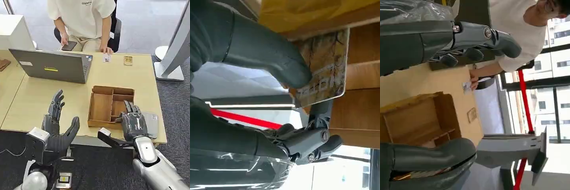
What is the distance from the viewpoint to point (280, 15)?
135mm

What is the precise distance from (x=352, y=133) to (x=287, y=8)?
0.172 meters

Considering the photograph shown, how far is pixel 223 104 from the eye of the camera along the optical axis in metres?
4.789

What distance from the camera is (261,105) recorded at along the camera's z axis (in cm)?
399.1

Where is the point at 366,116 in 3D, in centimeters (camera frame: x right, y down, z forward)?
(9.6, 2.6, 19.1)

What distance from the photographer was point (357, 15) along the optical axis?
9.4 cm

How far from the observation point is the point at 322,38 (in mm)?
116

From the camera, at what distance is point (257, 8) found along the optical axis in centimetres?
20.4

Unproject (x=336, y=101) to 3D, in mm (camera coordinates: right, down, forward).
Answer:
(69, 8, 220)

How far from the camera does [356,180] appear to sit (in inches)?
128.32

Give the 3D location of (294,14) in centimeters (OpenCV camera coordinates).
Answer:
(0.7, -5.9, 12.7)

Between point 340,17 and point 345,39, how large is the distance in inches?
0.55

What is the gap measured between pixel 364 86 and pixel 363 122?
4.5cm

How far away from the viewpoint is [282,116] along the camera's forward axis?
363.8 cm

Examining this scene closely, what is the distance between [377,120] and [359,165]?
12.048 ft

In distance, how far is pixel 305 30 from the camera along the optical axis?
0.120 m

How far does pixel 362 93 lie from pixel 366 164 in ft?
11.898
